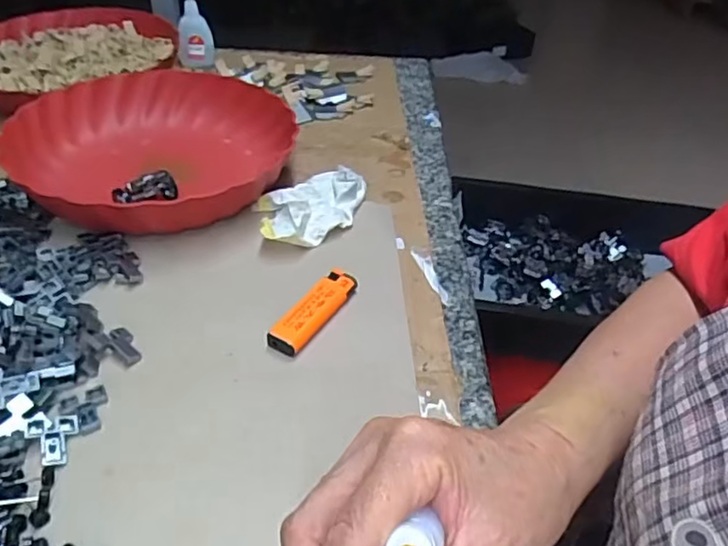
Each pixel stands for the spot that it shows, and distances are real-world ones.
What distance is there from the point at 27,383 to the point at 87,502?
0.087 meters

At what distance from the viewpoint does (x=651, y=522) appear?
9.00 inches

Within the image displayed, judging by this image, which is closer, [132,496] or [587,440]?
[587,440]

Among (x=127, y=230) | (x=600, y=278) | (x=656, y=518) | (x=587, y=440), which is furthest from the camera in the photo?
(x=600, y=278)

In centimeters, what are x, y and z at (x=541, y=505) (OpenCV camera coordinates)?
(6.8, 8.9, 23.7)

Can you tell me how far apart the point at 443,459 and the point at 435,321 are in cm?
23.3

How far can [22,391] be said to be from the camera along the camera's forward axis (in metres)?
0.364

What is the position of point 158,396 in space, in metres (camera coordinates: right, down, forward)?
(-0.128, 0.077, 0.387)

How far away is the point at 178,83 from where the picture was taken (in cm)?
62.2

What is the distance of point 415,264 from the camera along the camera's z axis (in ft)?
1.622

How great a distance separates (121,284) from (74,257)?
40 mm

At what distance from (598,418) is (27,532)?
0.280 m

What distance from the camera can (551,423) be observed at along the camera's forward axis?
0.278 metres

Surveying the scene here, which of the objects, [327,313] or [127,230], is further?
[127,230]

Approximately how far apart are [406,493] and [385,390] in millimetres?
189

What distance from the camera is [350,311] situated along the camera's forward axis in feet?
1.462

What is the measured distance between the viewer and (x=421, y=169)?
636 mm

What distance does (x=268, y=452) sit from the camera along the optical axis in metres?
0.362

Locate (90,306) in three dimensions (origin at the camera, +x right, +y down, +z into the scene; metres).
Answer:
(-0.191, 0.023, 0.434)

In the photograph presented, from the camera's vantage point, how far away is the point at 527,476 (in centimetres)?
24.0

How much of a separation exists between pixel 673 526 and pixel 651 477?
0.081ft

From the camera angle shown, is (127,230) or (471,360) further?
(127,230)

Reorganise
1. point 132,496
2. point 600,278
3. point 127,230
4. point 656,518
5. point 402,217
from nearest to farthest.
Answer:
point 656,518 → point 132,496 → point 127,230 → point 402,217 → point 600,278
